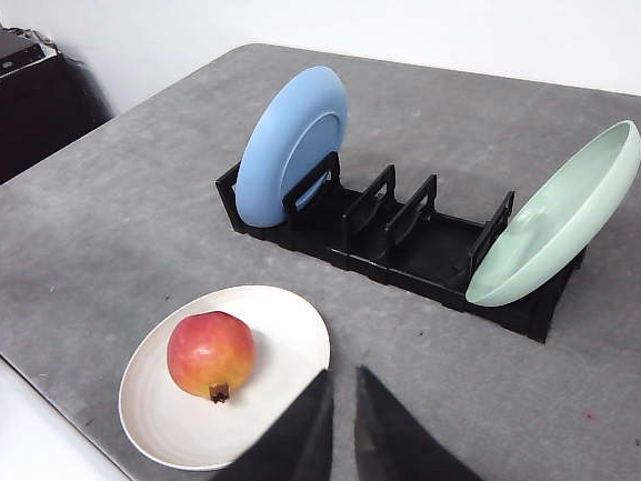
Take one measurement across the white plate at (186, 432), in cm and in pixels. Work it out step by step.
Real size ≈ 20.1 cm
Edge pixels: (141, 451), (292, 293)
Size in the image = √((292 − 141)² + (451 − 293)²) = 219 px
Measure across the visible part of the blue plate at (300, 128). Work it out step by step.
Real size ≈ 18.5 cm
Edge pixels: (238, 213), (339, 79)
Size in the image = √((339 − 238)² + (213 − 79)²) = 168 px
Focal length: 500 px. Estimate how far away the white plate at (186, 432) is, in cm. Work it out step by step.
Depth = focal length × real size / size in the image = 500 × 20.1 / 219 = 45.9 cm
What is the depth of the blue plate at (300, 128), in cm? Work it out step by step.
Depth = focal length × real size / size in the image = 500 × 18.5 / 168 = 55.1 cm
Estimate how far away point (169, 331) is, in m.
0.52
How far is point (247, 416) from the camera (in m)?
0.46
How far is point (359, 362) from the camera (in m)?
0.48
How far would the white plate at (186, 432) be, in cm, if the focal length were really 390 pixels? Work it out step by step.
Depth = focal length × real size / size in the image = 390 × 20.1 / 219 = 35.8 cm
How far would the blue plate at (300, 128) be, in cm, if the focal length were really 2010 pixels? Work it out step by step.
Depth = focal length × real size / size in the image = 2010 × 18.5 / 168 = 221.3 cm
